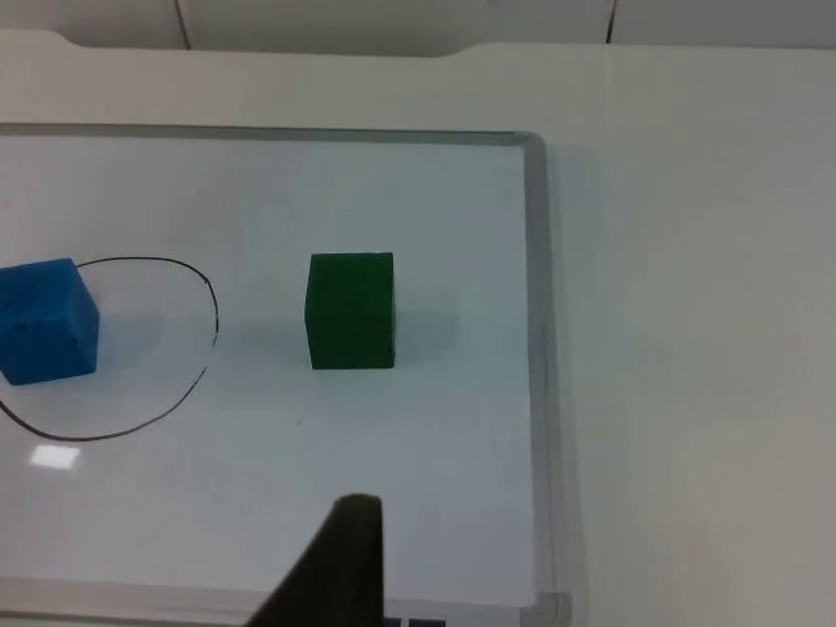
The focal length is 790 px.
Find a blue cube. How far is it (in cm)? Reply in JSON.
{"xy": [47, 307], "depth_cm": 44.3}
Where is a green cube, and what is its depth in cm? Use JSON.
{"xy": [349, 301], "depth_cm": 43.8}
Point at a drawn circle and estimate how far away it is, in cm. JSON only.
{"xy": [158, 301], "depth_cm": 51.4}
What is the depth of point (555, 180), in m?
0.58
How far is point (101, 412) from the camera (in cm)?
45.8
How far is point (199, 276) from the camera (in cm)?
52.8
